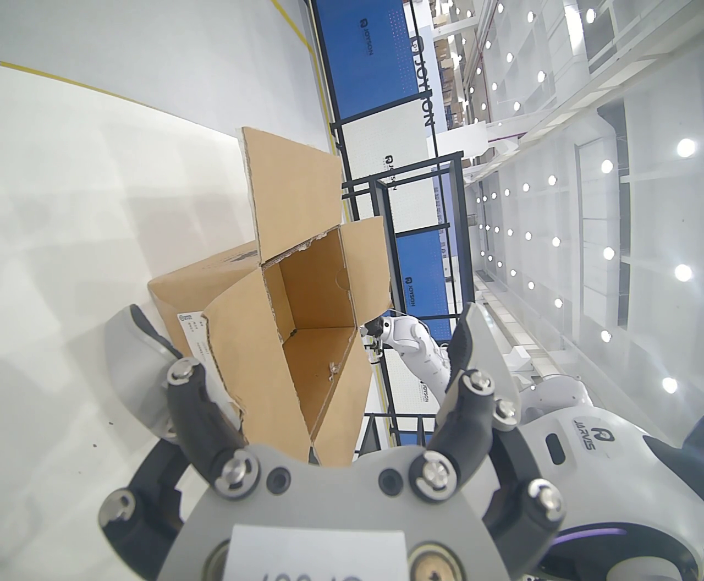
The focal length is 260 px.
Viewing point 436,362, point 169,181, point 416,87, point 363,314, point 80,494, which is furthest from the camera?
point 416,87

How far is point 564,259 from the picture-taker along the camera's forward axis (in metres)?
4.47

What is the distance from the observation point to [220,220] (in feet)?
1.43

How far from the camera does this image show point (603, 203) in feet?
11.64

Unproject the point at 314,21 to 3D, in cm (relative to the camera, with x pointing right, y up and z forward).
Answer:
(-24.3, 305.5, 275.1)

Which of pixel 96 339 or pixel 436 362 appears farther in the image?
pixel 436 362

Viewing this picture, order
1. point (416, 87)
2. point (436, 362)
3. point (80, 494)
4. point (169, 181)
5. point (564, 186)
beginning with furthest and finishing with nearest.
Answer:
point (564, 186)
point (416, 87)
point (436, 362)
point (169, 181)
point (80, 494)

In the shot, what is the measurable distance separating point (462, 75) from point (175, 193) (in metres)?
6.55

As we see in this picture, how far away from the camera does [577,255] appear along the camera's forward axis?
418.5 centimetres

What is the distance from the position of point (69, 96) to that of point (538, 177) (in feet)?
20.60

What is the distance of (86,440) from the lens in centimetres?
23.4

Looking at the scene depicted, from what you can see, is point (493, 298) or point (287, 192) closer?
point (287, 192)

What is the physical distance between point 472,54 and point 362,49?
333.3cm

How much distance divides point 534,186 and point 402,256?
367.8cm

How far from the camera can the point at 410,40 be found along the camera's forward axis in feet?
8.52

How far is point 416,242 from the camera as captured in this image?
318.2 cm

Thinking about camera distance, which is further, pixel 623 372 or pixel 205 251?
pixel 623 372

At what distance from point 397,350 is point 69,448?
718 mm

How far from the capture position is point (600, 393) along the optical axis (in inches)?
151.76

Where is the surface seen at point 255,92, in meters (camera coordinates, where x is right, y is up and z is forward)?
(-0.535, 1.333, 1.676)

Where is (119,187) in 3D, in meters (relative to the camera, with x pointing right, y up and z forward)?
(-0.249, 0.123, 0.288)

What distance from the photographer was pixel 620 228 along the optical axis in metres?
3.35

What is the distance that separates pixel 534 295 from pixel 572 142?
113.99 inches
